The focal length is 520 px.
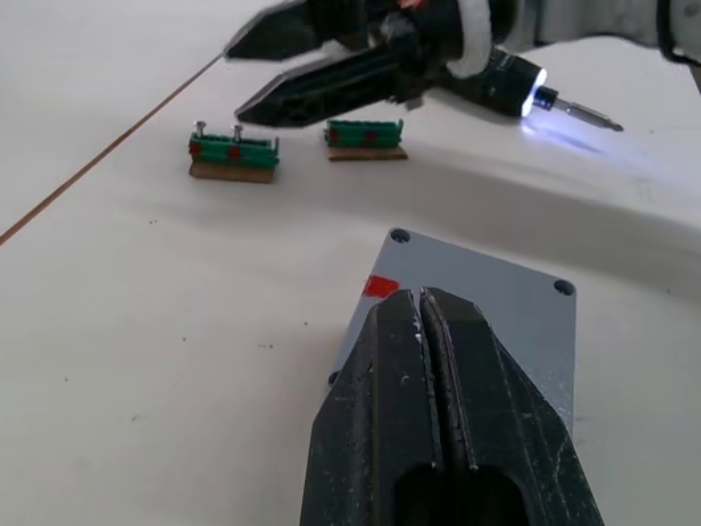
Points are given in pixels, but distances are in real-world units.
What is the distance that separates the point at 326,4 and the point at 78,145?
0.159m

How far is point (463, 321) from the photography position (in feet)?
0.246

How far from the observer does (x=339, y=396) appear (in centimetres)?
6.9

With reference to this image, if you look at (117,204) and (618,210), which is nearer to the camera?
(117,204)

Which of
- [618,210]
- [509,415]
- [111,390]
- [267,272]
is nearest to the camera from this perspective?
[509,415]

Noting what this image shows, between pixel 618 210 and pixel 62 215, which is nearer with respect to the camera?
pixel 62 215

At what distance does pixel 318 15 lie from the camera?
10.48 inches

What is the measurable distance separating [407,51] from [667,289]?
0.189m

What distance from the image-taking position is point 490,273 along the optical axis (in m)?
0.180

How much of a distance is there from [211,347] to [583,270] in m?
0.196

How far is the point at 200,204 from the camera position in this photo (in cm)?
27.4

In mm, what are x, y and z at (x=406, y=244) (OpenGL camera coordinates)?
(20, 6, -183)

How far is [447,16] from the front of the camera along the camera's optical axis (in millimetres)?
225

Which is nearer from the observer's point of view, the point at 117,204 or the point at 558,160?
the point at 117,204

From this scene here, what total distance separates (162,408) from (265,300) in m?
0.063

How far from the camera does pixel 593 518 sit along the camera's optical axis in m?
0.054

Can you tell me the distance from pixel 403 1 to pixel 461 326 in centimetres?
19.8

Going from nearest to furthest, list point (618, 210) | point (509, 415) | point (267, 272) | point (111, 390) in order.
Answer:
point (509, 415), point (111, 390), point (267, 272), point (618, 210)

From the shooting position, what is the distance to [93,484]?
0.173 metres

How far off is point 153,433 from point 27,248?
0.116 meters

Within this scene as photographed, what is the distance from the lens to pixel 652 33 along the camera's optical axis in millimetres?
242

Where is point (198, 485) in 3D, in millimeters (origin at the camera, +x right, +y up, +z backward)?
(-51, -75, -176)

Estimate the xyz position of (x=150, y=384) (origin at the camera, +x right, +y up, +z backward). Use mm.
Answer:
(-76, -46, -200)
